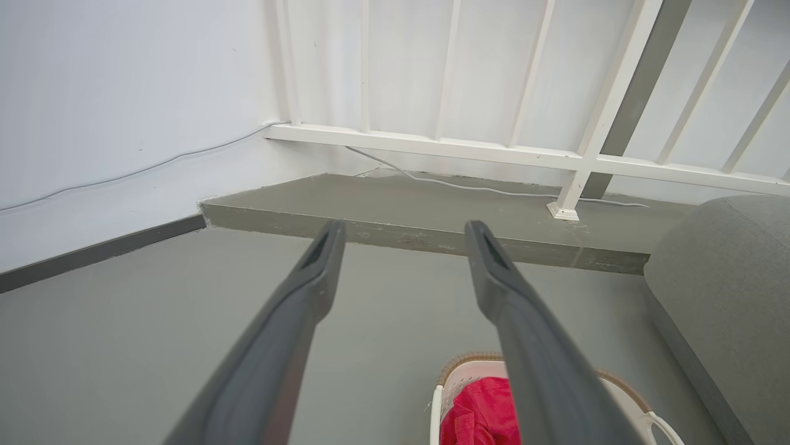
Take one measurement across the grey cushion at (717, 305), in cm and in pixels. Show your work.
True size ~ 36.3 cm
Edges: (717, 199), (717, 423)
Size in pixels = 423 - 199 = 224 px
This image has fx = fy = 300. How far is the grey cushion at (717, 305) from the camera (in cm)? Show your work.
Depth = focal length * true size / size in pixels = 300 * 36.3 / 224 = 48.6 cm
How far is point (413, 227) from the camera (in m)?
0.764
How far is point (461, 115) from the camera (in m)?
0.783
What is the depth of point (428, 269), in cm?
74.5
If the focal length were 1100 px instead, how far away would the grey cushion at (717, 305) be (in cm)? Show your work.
Depth = focal length * true size / size in pixels = 1100 * 36.3 / 224 = 178.3 cm
